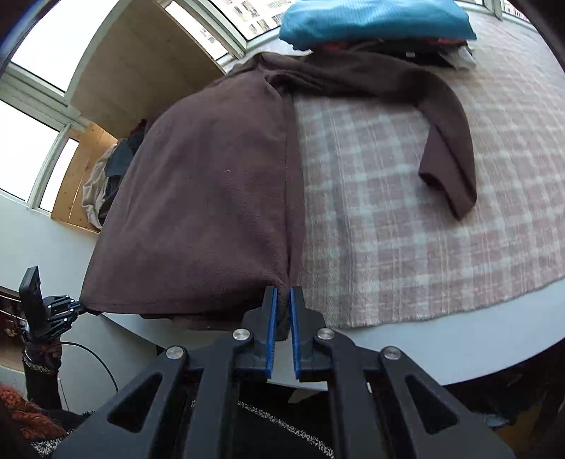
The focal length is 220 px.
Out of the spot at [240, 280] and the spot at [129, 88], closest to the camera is the spot at [240, 280].
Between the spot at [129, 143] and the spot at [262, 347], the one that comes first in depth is the spot at [262, 347].
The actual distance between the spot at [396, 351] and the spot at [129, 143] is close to 659 millimeters.
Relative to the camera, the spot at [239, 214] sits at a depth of 133 millimeters.
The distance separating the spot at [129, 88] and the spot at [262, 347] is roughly 801 millimeters.
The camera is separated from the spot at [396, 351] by 64 millimeters.
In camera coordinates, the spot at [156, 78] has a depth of 435 millimeters.
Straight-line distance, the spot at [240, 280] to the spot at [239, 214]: 41 millimeters.
